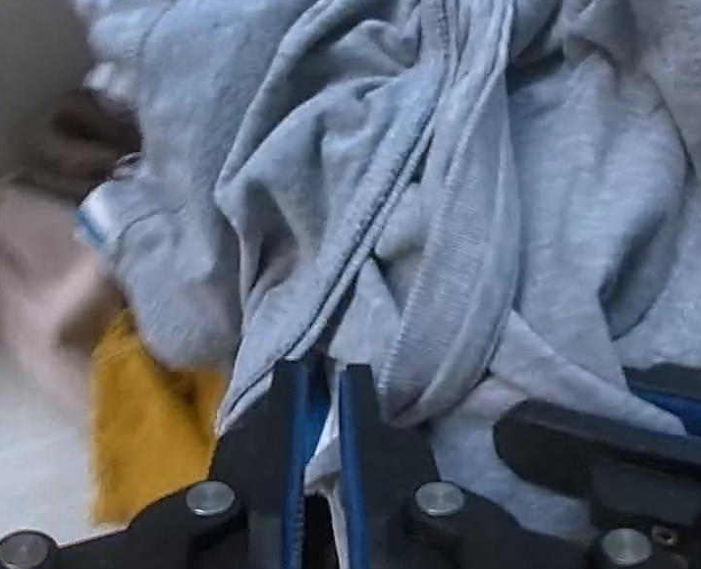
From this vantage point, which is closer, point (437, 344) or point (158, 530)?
point (158, 530)

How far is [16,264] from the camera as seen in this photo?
258mm

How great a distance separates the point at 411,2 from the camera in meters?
0.140

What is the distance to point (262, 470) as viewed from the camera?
87 mm

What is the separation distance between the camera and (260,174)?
12.8cm

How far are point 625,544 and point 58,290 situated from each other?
245mm

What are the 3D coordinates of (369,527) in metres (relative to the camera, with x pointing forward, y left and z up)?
(0.076, -0.003, -0.033)

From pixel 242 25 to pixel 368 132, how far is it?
0.042 metres

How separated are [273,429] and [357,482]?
1.9 centimetres

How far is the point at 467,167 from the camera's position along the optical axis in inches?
4.45

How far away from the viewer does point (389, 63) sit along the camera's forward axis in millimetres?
137

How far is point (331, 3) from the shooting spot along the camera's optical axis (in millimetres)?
138

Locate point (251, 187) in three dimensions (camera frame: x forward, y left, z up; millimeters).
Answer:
(130, 22, 21)

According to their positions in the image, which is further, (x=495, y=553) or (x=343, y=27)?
(x=343, y=27)

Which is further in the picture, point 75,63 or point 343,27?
point 75,63

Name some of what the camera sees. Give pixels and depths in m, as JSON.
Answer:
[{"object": "yellow cloth", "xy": [147, 420], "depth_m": 0.228}, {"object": "pinkish cloth", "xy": [39, 283], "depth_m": 0.249}]

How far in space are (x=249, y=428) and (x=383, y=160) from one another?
6.2cm

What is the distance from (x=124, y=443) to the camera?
0.226m
